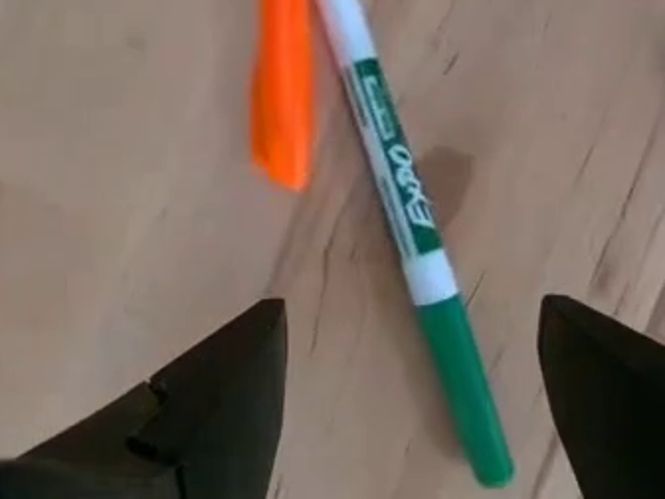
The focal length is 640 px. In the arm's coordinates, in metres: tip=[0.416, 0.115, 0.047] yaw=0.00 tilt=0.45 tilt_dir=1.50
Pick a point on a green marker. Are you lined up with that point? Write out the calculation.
Green marker: at (408, 244)
Where the gripper would land: (393, 306)
Error right in the picture ≈ 0.003 m
Error up in the picture ≈ 0.015 m
Picture right, in the arm's axes = (cos(yaw), sin(yaw)) = (cos(0.00), sin(0.00)) = (1.000, 0.000)
Picture up, in the arm's axes = (-sin(yaw), cos(yaw)) = (0.000, 1.000)
Move = error right × picture right + error up × picture up = 0.003 × (1.000, 0.000) + 0.015 × (0.000, 1.000) = (0.003, 0.015) m
New position = tip + move = (0.416, 0.115) + (0.003, 0.015) = (0.419, 0.130) m
Length of the move = √(0.003² + 0.015²) = 0.015 m
Lined up (within 0.02 m)? 0.015 < 0.02, so yes
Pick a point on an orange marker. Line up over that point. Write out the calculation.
Orange marker: at (282, 24)
Where the gripper would land: (393, 306)
Error right in the picture ≈ -0.027 m
Error up in the picture ≈ 0.068 m
Picture right, in the arm's axes = (cos(yaw), sin(yaw)) = (cos(0.00), sin(0.00)) = (1.000, 0.000)
Picture up, in the arm's axes = (-sin(yaw), cos(yaw)) = (0.000, 1.000)
Move = error right × picture right + error up × picture up = -0.027 × (1.000, 0.000) + 0.068 × (0.000, 1.000) = (-0.027, 0.068) m
New position = tip + move = (0.416, 0.115) + (-0.027, 0.068) = (0.389, 0.183) m
Length of the move = √((-0.027)² + 0.068²) = 0.073 m
Already lined up (within 0.02 m)? 0.073 ≥ 0.02, so no
